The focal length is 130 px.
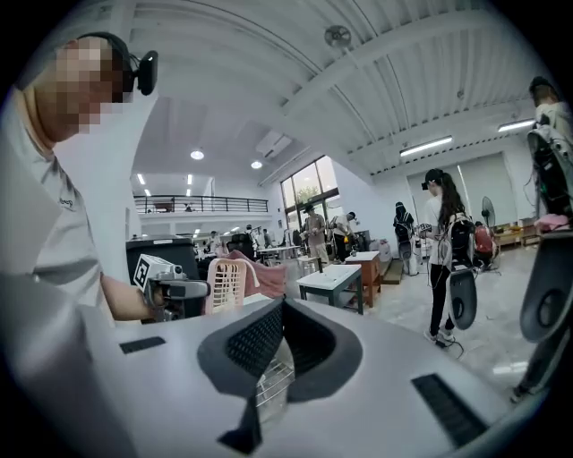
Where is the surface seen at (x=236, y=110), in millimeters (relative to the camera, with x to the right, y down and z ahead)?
(-537, -1303, 1123)

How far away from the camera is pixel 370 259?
1.73m

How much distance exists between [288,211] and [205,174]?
4.67 metres

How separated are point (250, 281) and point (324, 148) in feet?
7.86

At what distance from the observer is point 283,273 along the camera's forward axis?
162.1cm

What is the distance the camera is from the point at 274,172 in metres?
6.72

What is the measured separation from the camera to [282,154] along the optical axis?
6.27 metres

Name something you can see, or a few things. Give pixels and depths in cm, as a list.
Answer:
- pink basket [226, 283]: 23.6 cm

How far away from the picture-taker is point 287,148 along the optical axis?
596.9 centimetres

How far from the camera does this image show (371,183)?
3.98 meters

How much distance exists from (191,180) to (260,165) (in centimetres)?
366.7

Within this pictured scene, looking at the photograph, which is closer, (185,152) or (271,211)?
(185,152)

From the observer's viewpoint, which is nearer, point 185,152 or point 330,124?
point 330,124

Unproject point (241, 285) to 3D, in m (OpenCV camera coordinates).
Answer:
(-0.096, 0.117, 0.268)

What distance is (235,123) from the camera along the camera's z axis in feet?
13.45

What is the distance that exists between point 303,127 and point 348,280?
2065mm

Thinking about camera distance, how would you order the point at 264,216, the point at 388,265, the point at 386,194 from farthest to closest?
the point at 264,216 > the point at 386,194 > the point at 388,265

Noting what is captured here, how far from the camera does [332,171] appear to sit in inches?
208.13
